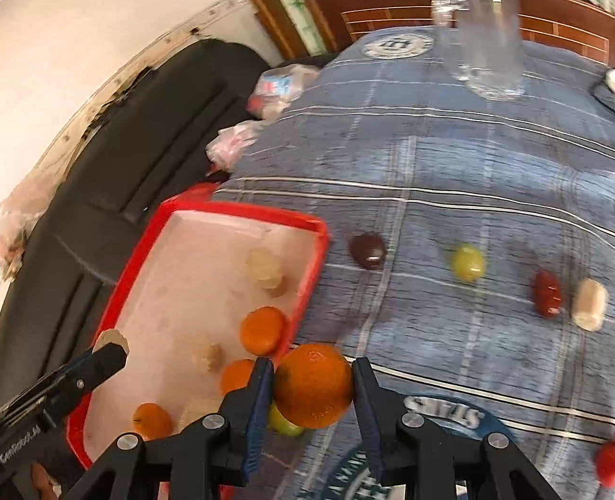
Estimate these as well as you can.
(1) Can you measure the spot at (434, 176) to the spot at (385, 116) (metres)?
Solution: 0.121 m
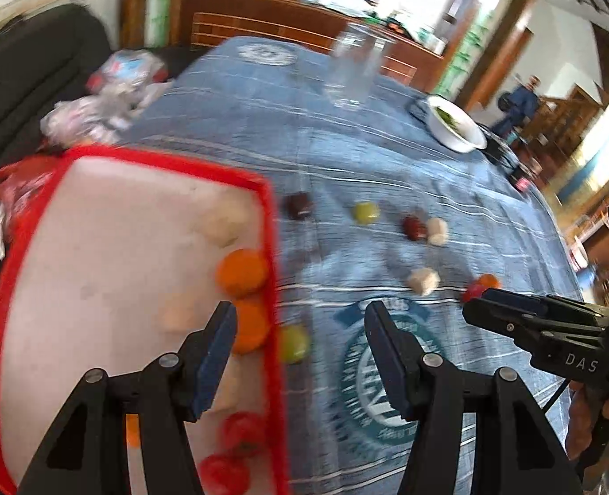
(2) Can you measure the spot at (269, 110) to the spot at (144, 100) (metres)?
Solution: 0.579 m
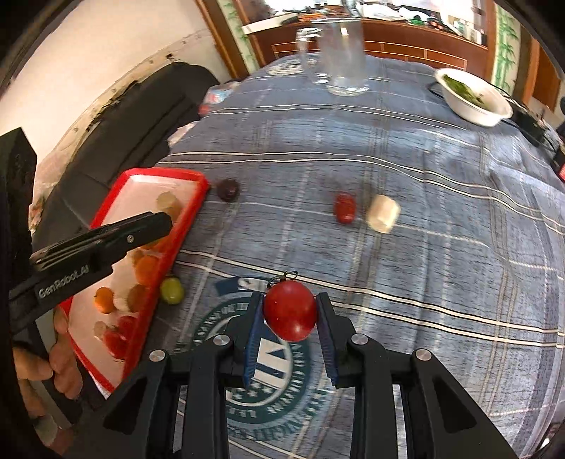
(3) Can you measure the spot at (167, 334) to the spot at (324, 333) (metres)?
Solution: 0.182 m
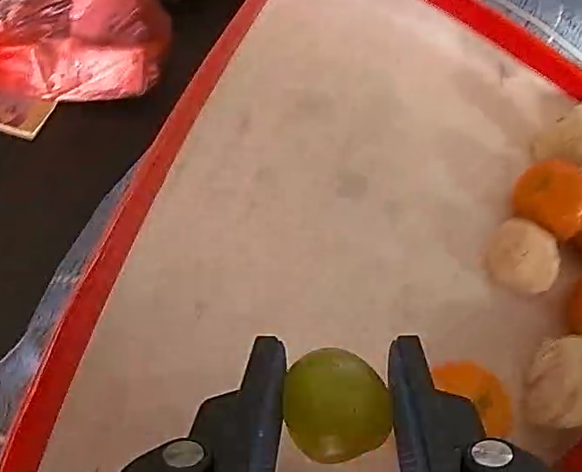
(4) Can you measure the spot at (538, 154) to the spot at (546, 66) (metres)?
Solution: 0.058 m
